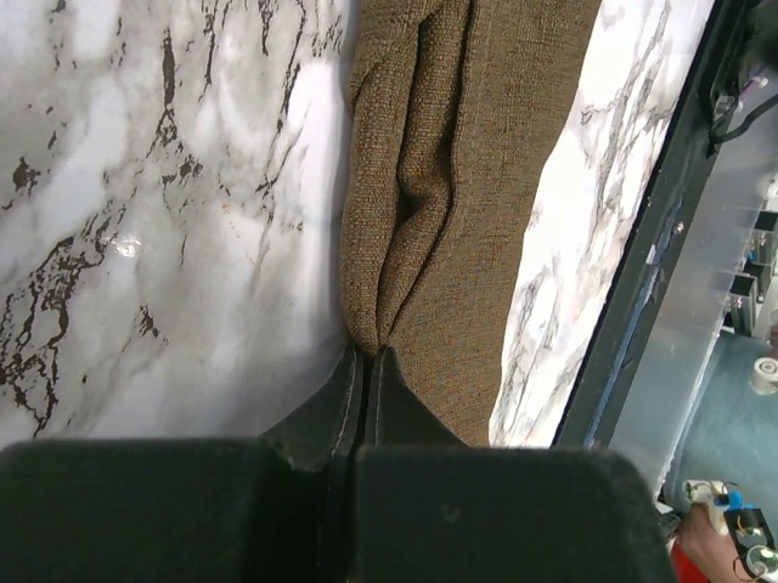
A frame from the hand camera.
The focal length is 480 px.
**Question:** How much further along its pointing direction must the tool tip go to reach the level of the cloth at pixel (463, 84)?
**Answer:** approx. 0.052 m

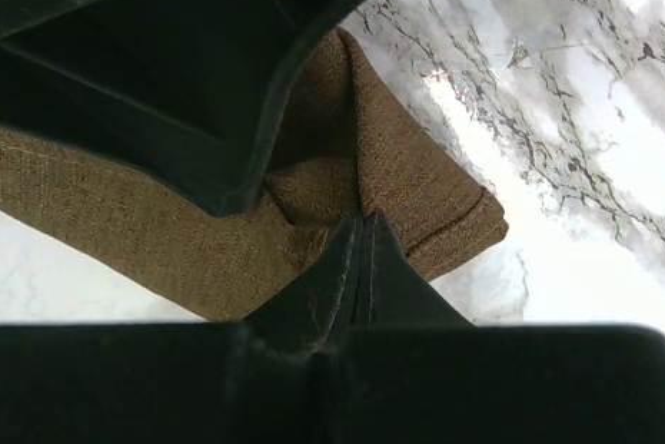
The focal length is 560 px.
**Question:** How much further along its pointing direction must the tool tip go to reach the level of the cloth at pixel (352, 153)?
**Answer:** approx. 0.023 m

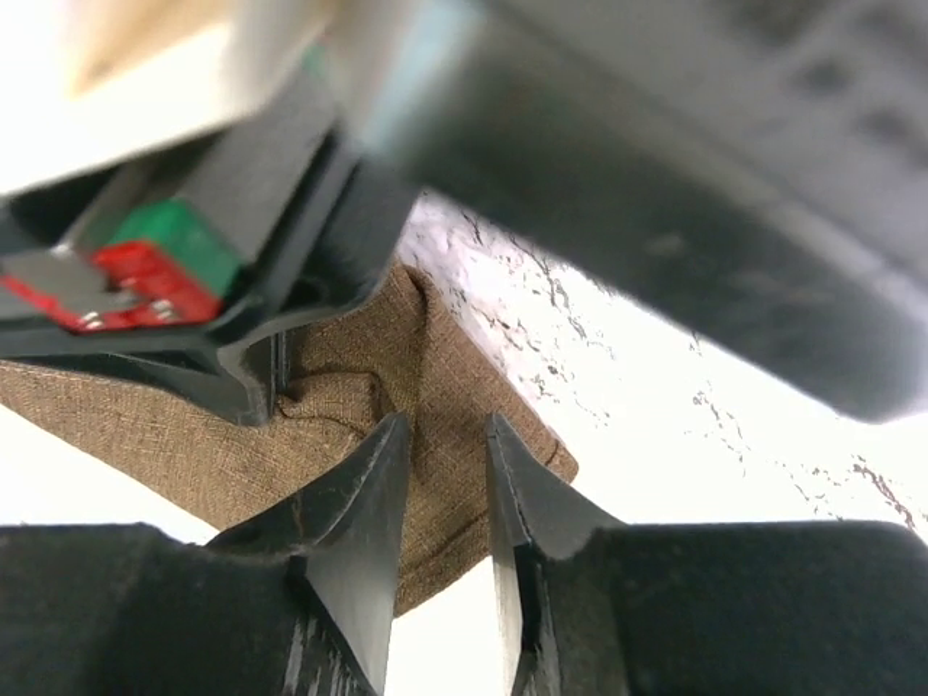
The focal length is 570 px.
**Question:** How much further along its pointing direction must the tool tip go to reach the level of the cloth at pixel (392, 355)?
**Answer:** approx. 0.020 m

